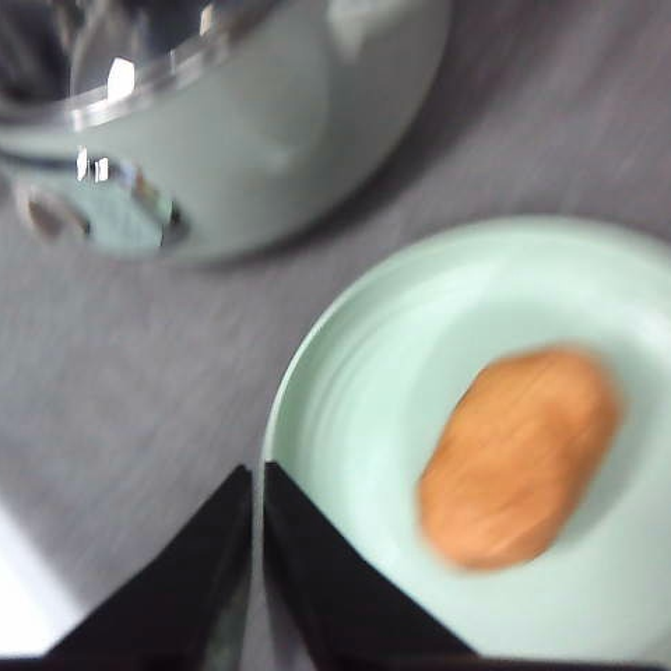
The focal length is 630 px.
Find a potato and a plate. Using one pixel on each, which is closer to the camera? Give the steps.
Potato: pixel (527, 436), depth: about 21.7 cm
Plate: pixel (481, 292), depth: about 28.9 cm
Compare the depths: 21.7 < 28.9
Closer to the camera: potato
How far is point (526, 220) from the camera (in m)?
0.301
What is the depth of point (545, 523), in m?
0.215
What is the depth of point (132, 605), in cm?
7.6
